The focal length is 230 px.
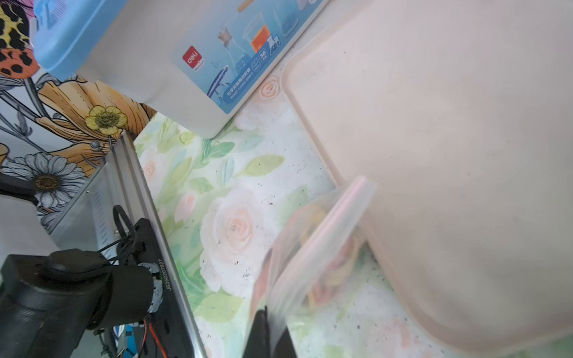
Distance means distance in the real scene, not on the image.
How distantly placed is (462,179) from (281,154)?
16.4 cm

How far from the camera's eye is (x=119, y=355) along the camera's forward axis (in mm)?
245

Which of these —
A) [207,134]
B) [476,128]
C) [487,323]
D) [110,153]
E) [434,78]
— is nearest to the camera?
[487,323]

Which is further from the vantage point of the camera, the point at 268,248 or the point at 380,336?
the point at 268,248

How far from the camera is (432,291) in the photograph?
0.172 metres

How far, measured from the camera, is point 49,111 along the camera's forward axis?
33.3cm

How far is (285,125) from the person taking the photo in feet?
0.905

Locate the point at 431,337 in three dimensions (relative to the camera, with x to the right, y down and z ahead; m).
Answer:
(0.101, 0.104, 0.164)

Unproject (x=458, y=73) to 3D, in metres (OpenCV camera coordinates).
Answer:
(0.147, -0.084, 0.212)

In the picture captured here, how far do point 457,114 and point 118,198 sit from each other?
1.501 feet

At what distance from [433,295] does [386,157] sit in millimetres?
107

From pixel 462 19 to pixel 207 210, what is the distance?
0.319 meters

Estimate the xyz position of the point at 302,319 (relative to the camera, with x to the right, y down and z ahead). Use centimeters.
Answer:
(1.3, 11.8, 20.1)

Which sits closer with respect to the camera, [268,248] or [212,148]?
[268,248]

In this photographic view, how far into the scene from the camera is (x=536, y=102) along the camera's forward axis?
185mm

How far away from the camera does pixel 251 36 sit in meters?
0.257

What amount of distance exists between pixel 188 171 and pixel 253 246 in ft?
0.505

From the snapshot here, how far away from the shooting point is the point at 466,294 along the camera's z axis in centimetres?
16.5

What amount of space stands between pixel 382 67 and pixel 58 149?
513 millimetres

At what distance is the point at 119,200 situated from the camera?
1.169 ft

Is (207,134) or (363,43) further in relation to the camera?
(207,134)

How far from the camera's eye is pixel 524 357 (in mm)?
146

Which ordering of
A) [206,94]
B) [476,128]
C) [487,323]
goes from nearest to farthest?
[487,323] → [476,128] → [206,94]
